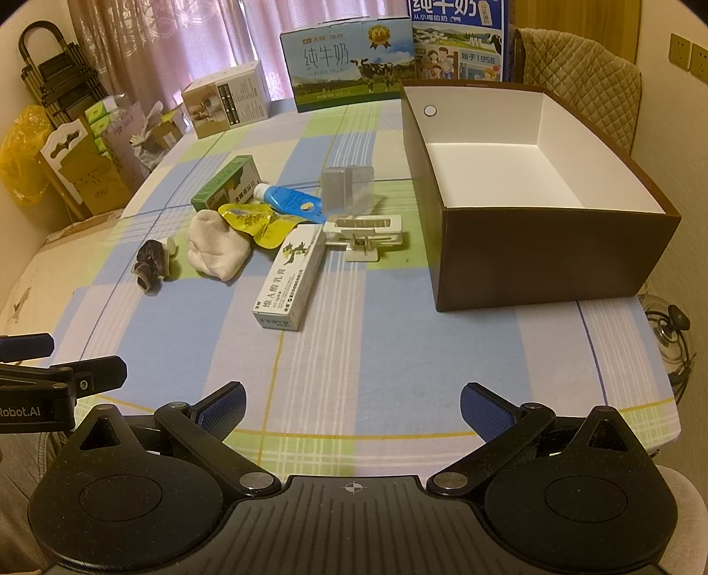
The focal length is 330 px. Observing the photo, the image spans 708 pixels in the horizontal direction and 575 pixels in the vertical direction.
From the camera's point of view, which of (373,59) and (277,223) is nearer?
(277,223)

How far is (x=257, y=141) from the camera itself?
0.578m

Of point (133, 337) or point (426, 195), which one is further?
point (133, 337)

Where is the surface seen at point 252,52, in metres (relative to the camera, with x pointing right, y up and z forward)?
(-0.482, 1.200, 1.180)

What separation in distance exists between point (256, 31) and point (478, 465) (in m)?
1.735

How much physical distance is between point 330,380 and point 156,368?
0.187m

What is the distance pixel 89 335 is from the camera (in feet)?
1.106

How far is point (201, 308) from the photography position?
33.5 centimetres

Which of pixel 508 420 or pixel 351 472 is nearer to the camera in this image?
pixel 508 420

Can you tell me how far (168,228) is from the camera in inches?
17.64

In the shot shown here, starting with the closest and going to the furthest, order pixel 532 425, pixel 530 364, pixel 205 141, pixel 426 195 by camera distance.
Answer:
pixel 532 425 → pixel 530 364 → pixel 426 195 → pixel 205 141

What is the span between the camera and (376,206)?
0.400 metres

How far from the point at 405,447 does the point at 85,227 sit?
5.008 ft

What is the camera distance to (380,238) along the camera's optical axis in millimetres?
335

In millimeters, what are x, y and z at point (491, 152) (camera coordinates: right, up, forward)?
(217, 242, 452)

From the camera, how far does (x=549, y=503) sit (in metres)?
0.045

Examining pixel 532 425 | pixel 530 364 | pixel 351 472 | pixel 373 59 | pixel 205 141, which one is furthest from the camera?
pixel 205 141

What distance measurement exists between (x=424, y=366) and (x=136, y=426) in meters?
0.226

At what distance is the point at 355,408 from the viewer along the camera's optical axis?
251 mm

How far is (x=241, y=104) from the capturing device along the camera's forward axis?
601 mm

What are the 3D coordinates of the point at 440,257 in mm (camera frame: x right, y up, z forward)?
(64, 36, 242)

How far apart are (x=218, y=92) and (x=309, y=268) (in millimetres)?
548

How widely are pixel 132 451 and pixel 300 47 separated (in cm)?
71.6
